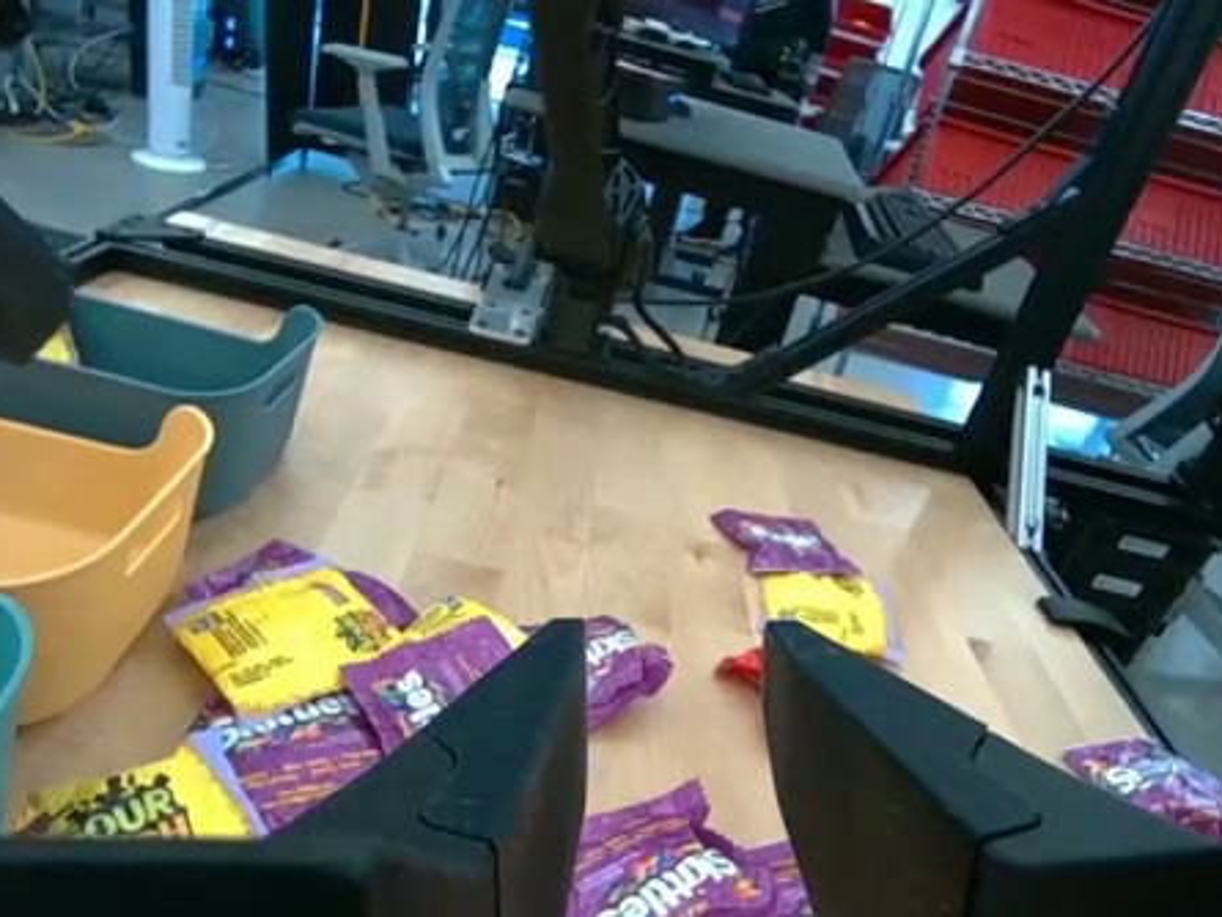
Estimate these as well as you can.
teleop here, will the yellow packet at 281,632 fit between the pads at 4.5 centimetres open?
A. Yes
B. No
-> B
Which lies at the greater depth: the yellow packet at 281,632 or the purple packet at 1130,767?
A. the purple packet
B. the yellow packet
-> A
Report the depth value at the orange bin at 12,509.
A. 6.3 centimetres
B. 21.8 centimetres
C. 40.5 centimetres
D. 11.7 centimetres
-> C
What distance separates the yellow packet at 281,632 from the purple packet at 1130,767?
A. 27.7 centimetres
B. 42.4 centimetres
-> B
